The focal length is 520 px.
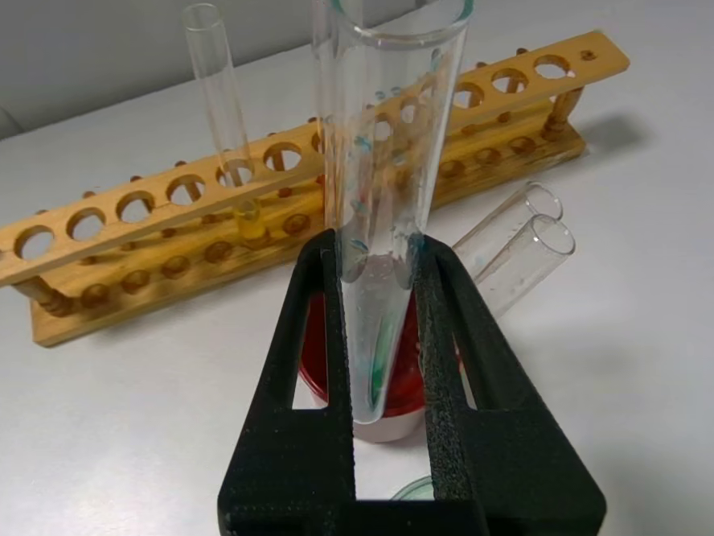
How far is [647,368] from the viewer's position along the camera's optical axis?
0.318 metres

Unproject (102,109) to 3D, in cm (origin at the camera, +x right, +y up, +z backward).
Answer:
(-22.9, 14.2, -45.2)

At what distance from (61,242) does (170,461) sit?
142mm

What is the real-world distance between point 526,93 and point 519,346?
0.155 metres

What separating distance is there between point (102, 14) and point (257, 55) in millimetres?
134

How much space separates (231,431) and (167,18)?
1.092ft

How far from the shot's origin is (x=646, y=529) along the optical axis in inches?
10.90

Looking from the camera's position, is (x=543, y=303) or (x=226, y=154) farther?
(x=543, y=303)

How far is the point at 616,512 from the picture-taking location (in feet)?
0.924

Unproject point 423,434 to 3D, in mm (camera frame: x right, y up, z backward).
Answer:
(38, -97, -305)

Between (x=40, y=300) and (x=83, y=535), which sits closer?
(x=83, y=535)

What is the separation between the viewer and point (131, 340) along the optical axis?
1.122ft

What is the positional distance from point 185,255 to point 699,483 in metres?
0.336

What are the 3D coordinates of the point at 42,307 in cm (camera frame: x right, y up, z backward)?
(-21.6, -2.7, -34.2)

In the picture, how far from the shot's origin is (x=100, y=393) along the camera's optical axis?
32.5 centimetres

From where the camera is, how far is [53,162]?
42.6cm

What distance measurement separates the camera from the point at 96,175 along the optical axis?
41.6 cm

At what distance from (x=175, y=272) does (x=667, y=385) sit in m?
0.318

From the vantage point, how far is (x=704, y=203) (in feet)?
1.227

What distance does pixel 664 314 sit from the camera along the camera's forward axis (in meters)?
0.335

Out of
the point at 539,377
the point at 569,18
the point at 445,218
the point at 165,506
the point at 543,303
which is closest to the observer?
the point at 165,506

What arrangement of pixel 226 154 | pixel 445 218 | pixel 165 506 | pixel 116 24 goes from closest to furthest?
pixel 226 154 < pixel 165 506 < pixel 445 218 < pixel 116 24

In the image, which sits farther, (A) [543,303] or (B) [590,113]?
(B) [590,113]
